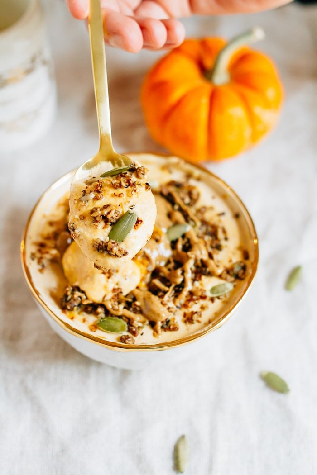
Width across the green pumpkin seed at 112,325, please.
0.7 cm
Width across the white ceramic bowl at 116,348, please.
10.2 cm
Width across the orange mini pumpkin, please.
8.4 cm
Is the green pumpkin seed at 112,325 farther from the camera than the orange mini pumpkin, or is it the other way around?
the orange mini pumpkin
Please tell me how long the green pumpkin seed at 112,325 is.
1.4 cm
